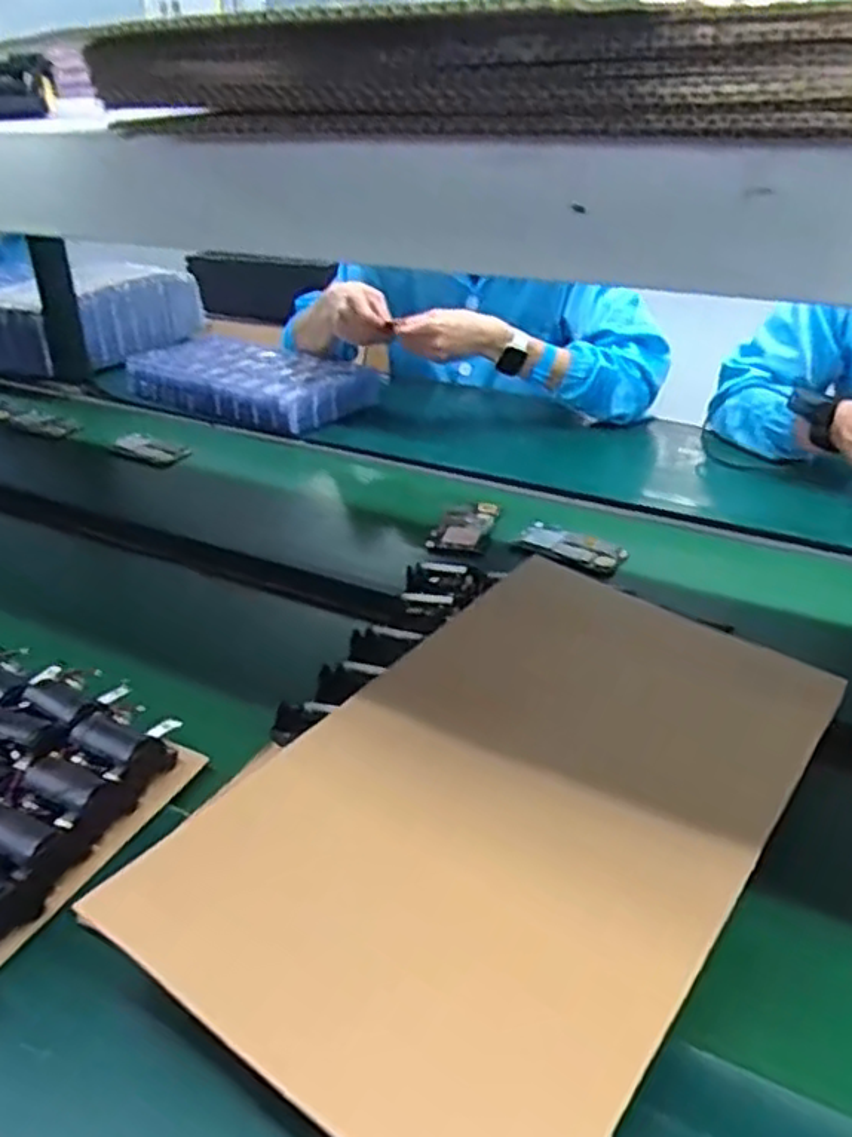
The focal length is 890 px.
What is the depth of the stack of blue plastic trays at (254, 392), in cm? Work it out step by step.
Endpoints: (127, 360), (368, 408)
Actual span ~ 40.0 cm
Span in the image = sqrt((368 - 127)**2 + (408 - 360)**2) = 246 px
Distance = focal length * actual span / span in the image = 890 * 40.0 / 246 = 144.7 cm
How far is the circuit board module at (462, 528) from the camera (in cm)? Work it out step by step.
Endpoints: (425, 547), (499, 507)
Actual span ~ 9.8 cm
Span in the image = sqrt((499 - 425)**2 + (547 - 507)**2) = 84 px
Distance = focal length * actual span / span in the image = 890 * 9.8 / 84 = 103.8 cm
